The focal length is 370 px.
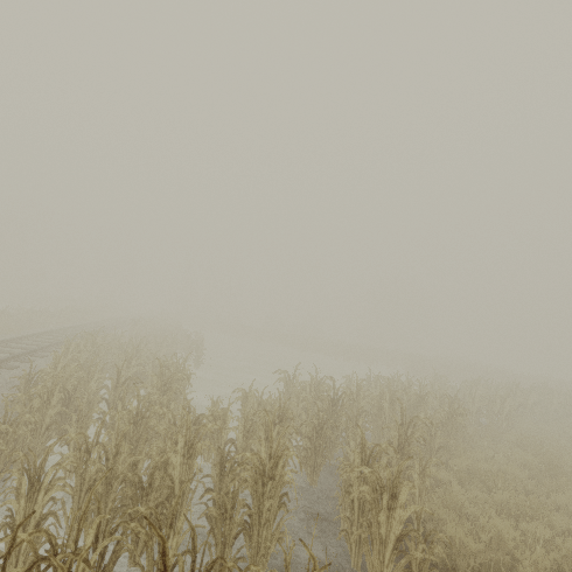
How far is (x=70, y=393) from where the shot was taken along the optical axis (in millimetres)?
8638

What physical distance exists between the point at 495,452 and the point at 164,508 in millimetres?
10918

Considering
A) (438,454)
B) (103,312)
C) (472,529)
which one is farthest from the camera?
(103,312)

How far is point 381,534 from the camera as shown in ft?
16.2

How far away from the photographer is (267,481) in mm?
5177

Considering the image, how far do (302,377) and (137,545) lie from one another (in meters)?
20.3

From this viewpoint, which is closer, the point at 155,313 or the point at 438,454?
the point at 438,454

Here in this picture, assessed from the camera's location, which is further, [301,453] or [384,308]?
[384,308]

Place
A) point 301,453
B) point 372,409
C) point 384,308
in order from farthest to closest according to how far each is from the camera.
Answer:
1. point 384,308
2. point 372,409
3. point 301,453

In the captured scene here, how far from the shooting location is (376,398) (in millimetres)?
12086

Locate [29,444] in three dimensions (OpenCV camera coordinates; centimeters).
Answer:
(-460, 284, 680)

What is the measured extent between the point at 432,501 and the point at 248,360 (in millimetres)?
23598

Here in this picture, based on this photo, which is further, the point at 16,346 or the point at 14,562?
the point at 16,346

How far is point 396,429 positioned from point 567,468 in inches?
276

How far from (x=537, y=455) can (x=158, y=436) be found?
1156 centimetres

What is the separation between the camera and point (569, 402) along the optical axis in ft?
67.3

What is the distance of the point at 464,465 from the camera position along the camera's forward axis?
9643 millimetres

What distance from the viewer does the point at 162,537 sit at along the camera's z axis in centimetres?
245

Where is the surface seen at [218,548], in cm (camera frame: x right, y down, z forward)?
(-86, 333, 492)

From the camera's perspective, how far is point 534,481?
10.1 m
